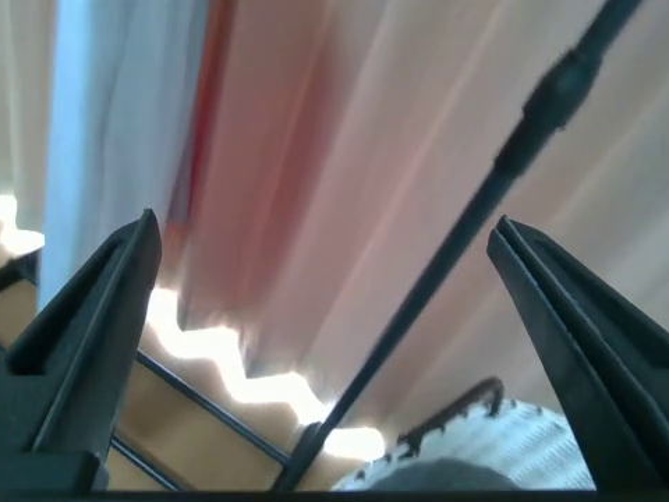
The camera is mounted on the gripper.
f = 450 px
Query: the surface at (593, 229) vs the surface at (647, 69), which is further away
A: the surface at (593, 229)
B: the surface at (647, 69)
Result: A
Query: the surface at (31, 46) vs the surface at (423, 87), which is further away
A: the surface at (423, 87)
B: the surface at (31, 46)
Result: B
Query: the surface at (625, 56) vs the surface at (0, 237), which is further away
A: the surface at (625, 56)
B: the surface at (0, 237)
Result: B
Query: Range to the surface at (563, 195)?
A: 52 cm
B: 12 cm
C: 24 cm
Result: A
